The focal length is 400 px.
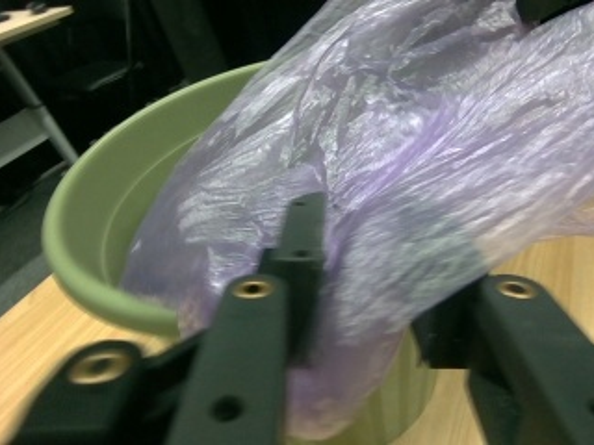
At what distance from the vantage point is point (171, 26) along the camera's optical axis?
4.676 ft

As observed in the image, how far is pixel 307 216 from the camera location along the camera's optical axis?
0.327 feet

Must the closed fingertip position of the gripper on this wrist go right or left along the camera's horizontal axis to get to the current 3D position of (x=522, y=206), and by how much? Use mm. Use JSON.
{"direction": "right", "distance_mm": 35}

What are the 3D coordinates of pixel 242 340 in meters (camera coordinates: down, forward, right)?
(0.018, 0.064, -0.008)

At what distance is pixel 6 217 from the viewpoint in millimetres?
1895

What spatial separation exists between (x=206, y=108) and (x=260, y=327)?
0.782 feet

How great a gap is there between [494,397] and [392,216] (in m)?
0.045

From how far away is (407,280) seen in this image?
86mm

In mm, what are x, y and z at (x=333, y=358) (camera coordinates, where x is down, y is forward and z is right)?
(30, 88, 8)

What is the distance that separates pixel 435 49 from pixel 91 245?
17.9 centimetres

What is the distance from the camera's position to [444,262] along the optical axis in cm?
8.5

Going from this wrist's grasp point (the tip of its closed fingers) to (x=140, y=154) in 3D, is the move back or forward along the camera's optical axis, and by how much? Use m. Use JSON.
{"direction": "forward", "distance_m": 0.144}

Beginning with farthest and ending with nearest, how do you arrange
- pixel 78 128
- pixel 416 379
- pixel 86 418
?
pixel 78 128
pixel 416 379
pixel 86 418

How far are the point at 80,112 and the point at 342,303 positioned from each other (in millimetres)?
2345

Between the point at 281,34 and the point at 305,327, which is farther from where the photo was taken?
the point at 281,34

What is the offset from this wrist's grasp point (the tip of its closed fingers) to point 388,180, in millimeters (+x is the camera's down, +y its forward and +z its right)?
(-14, 2, 7)

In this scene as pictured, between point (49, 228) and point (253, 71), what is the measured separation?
16.5cm

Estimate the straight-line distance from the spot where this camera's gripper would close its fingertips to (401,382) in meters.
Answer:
0.134

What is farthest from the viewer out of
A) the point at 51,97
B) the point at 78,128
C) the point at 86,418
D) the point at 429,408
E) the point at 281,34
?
the point at 78,128

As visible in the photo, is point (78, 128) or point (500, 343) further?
point (78, 128)

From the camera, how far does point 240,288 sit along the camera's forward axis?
7.7cm

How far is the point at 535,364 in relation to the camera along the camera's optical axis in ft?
0.178

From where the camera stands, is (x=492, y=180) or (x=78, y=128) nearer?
(x=492, y=180)

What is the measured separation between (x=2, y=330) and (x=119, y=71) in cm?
165.6

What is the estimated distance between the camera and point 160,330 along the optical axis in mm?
126

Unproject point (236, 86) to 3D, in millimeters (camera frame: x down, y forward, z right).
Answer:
(-94, 281, -41)

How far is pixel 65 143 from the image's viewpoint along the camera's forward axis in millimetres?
1922
